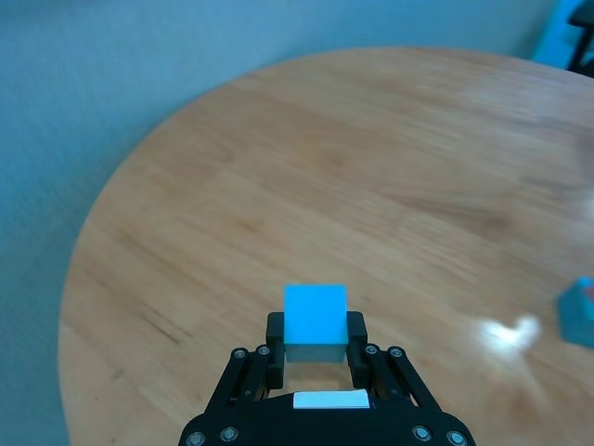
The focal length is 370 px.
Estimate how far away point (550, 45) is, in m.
1.146
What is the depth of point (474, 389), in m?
0.210
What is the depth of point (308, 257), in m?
0.276
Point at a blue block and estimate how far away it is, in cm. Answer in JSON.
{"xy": [316, 336], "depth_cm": 16.6}
